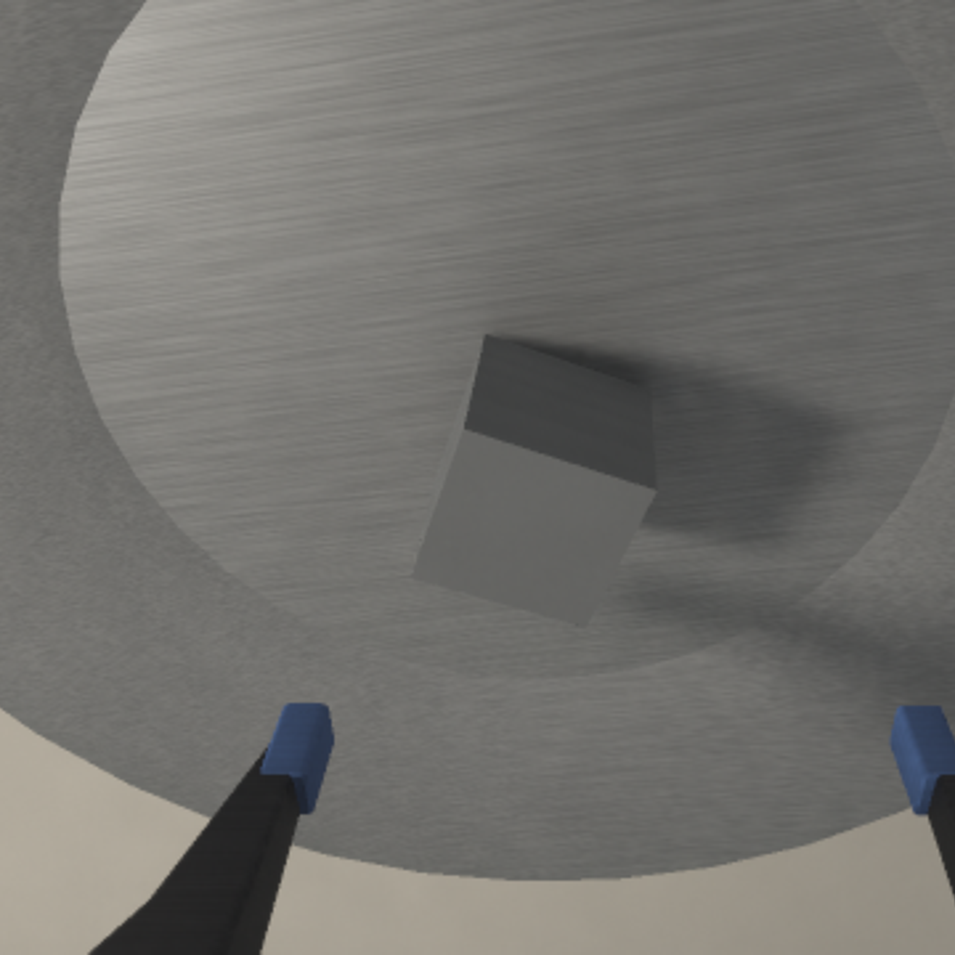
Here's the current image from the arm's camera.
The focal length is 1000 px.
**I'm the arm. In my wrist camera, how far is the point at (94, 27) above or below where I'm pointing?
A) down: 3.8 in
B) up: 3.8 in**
B

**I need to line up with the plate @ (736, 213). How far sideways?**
right: 0.8 in

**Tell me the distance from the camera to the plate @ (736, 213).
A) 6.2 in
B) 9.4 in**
A

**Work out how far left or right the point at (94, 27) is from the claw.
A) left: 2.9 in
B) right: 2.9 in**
A

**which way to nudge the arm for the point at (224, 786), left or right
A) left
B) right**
A

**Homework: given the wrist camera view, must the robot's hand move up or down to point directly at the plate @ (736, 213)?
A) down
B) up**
B

